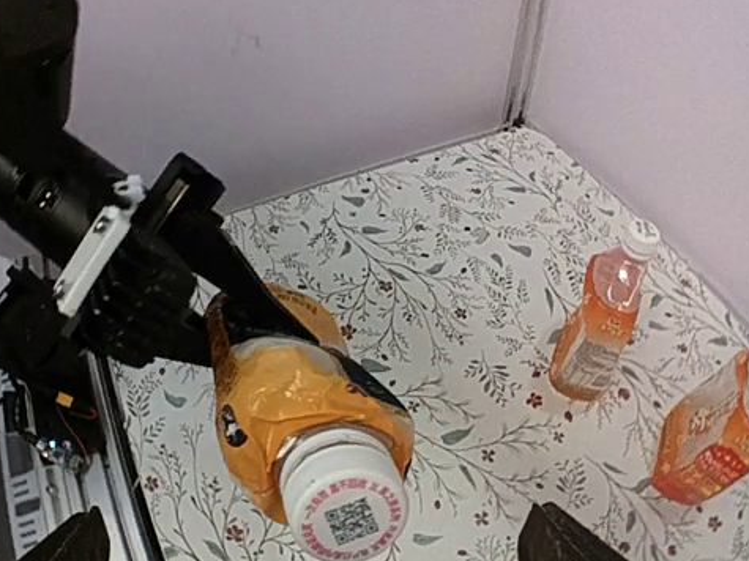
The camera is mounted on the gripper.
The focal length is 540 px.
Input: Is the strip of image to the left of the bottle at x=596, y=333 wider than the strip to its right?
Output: yes
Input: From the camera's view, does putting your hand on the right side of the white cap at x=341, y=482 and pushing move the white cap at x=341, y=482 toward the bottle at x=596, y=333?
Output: no
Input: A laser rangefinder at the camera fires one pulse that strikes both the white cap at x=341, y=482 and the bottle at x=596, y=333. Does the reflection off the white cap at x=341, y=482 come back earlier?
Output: yes
